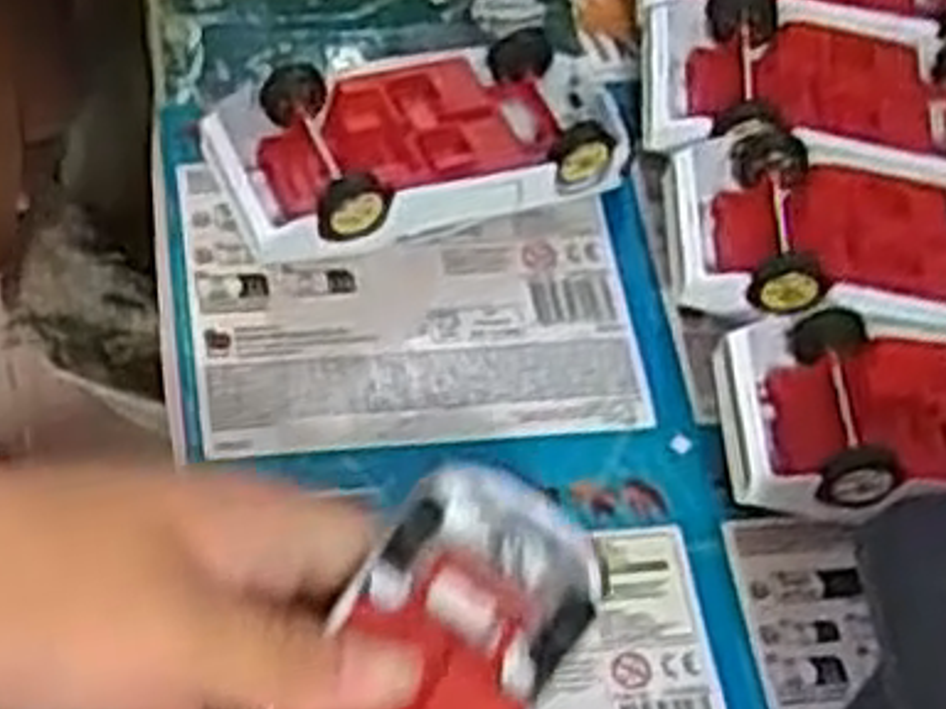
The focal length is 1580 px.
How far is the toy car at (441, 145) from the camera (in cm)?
48.6
